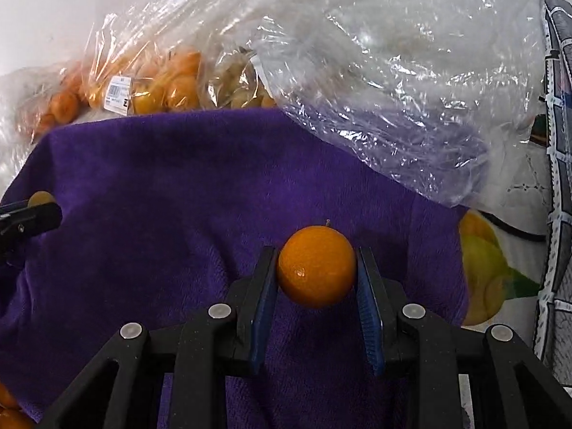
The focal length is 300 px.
Jaw opening for the orange at pixel (317,261)? A rough figure will do. Answer: approximately 29 mm
What's the depth of the orange at pixel (317,261) in this frame? A rough figure will do. Answer: approximately 103 mm
